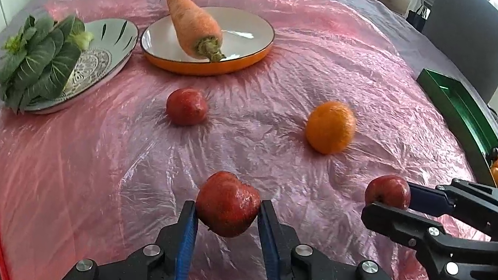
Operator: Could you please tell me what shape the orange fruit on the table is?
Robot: The orange fruit is round.
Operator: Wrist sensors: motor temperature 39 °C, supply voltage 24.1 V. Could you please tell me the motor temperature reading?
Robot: The motor temperature is 39 °C.
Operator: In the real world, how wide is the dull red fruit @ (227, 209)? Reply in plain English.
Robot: From the image, the width of the dull red fruit @ (227, 209) is estimated at 1.2 in.
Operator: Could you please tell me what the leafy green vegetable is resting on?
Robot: The leafy green vegetable is resting on a patterned plate.
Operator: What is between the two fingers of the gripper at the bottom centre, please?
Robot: A red, roundish fruit.
